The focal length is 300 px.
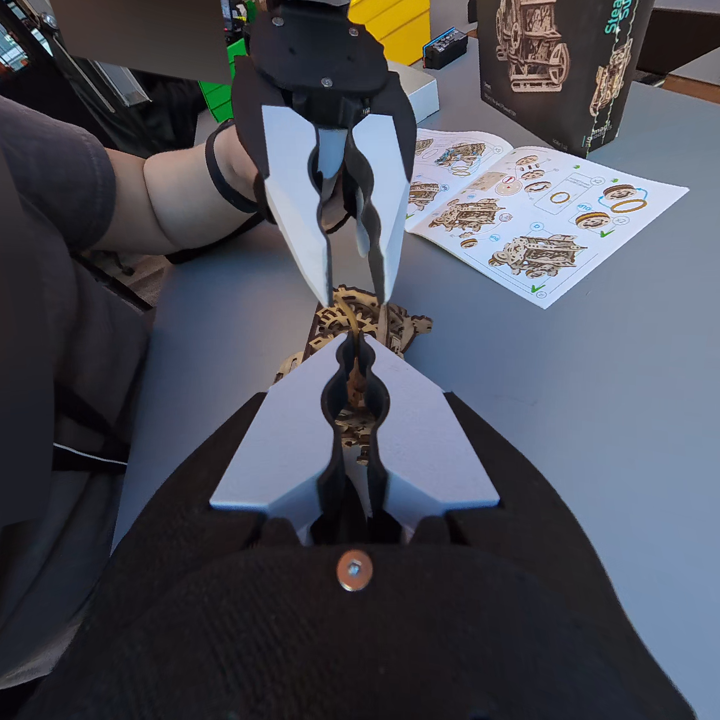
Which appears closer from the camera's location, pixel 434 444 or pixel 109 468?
pixel 434 444

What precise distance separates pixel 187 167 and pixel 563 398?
0.405 meters

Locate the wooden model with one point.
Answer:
[350, 323]

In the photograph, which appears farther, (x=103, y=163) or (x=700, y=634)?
(x=103, y=163)

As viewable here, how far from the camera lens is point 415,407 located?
89 mm

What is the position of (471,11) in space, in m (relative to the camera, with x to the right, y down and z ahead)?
(0.190, -0.595, 0.515)

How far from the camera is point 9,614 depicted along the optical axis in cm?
19.3

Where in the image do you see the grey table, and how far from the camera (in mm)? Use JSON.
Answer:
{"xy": [545, 428], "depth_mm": 173}

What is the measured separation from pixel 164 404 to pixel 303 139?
26.3 centimetres

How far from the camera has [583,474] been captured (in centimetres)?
15.6

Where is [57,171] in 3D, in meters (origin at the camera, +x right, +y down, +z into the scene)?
(-0.281, -0.175, 0.280)

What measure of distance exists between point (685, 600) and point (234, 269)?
1.438ft

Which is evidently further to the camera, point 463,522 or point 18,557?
point 18,557

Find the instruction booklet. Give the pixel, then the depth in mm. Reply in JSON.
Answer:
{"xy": [537, 218], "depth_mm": 250}

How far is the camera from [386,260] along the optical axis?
14.6 centimetres

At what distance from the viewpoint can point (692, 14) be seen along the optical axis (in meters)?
0.321

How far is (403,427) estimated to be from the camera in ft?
0.270

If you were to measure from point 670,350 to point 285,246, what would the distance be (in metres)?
0.355

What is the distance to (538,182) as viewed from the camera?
0.266 meters

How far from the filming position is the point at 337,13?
0.165m
